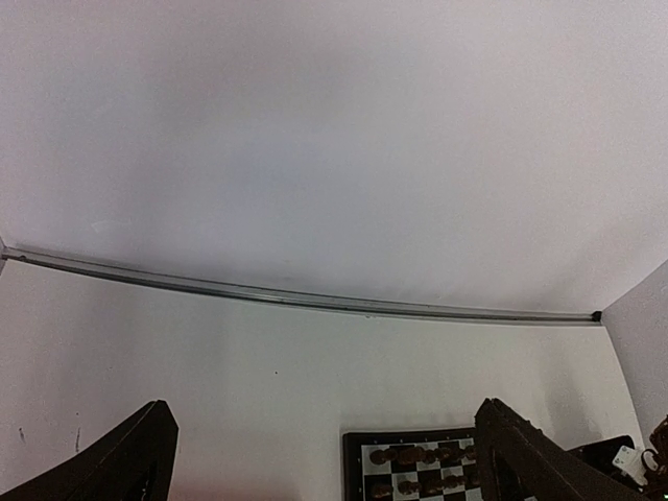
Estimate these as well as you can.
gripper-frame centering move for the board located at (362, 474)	right by 3.9 centimeters, then down by 25.2 centimeters
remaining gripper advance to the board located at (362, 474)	11.7 centimeters
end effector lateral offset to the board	right by 3.9 centimeters
